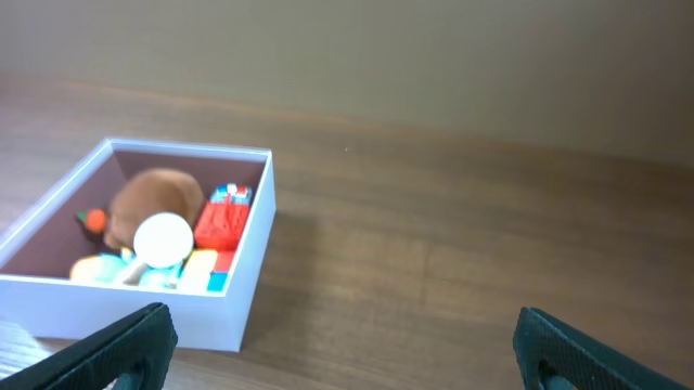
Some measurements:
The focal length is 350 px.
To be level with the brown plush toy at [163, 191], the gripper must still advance 241 millimeters.
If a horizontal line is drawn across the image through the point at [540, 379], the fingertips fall above it.
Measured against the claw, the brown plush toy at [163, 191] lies left.
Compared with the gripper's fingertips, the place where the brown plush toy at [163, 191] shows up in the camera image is higher.
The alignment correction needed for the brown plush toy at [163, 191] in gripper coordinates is 179 millimeters left and 70 millimeters down.
